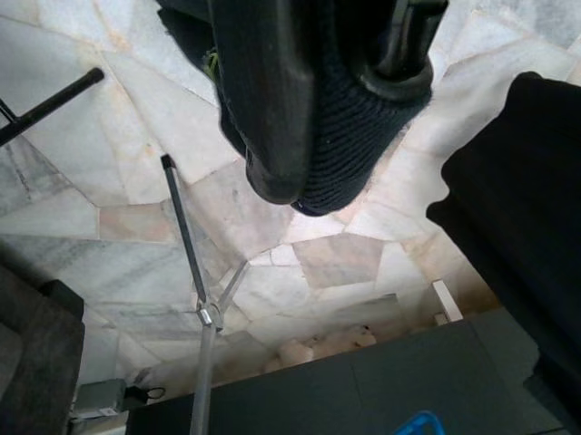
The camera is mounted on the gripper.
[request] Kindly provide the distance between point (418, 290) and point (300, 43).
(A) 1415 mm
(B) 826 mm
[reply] (A) 1415 mm
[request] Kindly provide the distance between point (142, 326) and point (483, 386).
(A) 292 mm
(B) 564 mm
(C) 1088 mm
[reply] (C) 1088 mm
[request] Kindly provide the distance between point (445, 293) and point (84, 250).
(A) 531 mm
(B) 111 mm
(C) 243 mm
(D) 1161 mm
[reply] (D) 1161 mm
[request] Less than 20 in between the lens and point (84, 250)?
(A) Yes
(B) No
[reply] (B) No
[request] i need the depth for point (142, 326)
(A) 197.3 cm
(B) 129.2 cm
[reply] (B) 129.2 cm
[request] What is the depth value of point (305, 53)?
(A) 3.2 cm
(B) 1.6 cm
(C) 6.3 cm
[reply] (C) 6.3 cm
